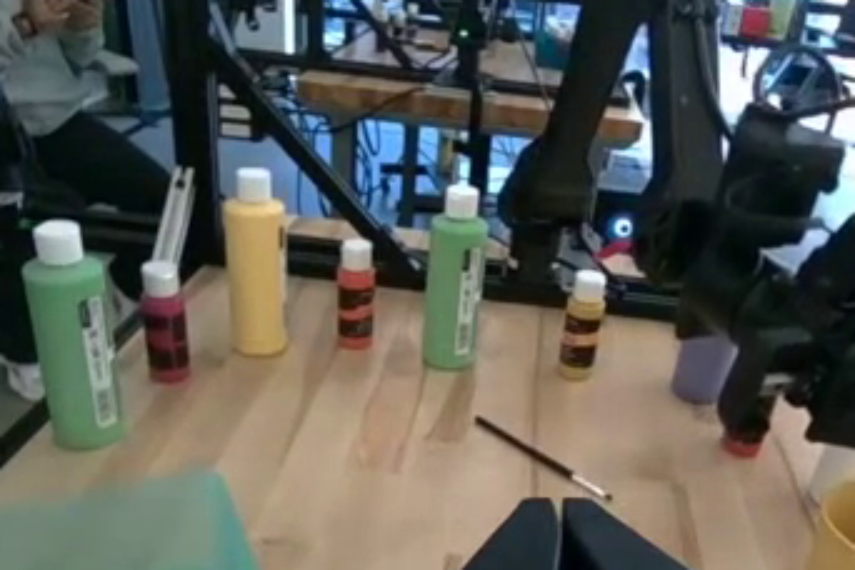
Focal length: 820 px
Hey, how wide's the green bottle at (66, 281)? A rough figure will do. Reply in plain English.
50 millimetres, roughly.
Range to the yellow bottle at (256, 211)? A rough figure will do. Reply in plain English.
I'd estimate 664 millimetres.
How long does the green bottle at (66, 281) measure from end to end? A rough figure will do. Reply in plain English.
Looks like 163 millimetres.
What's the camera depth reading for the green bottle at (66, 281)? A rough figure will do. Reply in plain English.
532 millimetres or so.
